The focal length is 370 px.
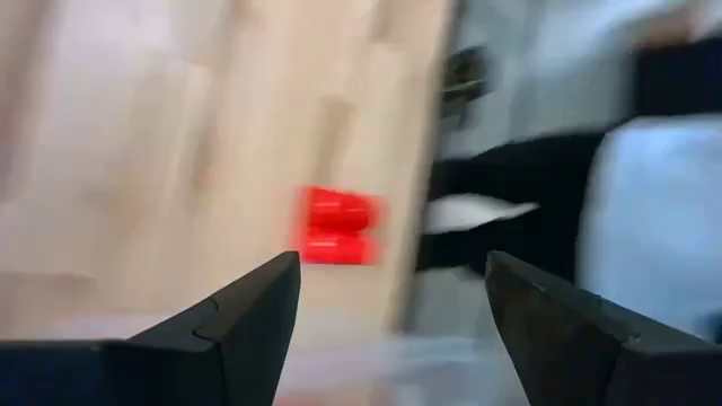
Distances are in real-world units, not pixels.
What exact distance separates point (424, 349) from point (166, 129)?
0.724 ft

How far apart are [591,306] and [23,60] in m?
0.288

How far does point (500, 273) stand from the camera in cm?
9.6

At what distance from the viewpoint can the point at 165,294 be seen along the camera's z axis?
254 millimetres

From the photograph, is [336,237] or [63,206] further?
[336,237]

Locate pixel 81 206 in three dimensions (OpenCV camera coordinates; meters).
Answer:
(-0.173, 0.000, 0.222)

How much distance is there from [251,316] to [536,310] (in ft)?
0.198

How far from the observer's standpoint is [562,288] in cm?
8.0

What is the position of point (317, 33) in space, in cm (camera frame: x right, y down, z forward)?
(-3.9, -14.9, 31.3)

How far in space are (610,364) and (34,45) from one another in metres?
0.294

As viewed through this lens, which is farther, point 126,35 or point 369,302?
point 369,302

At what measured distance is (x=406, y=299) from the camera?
15.78 inches

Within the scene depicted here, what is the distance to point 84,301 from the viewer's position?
22.6 cm

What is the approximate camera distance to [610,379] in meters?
0.060

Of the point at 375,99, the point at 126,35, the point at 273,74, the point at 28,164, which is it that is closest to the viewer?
the point at 28,164

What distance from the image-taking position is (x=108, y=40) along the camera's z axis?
22.5 cm

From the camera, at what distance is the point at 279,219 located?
0.303 meters

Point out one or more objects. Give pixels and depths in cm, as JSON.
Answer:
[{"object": "red block", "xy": [335, 227], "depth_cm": 29.6}]
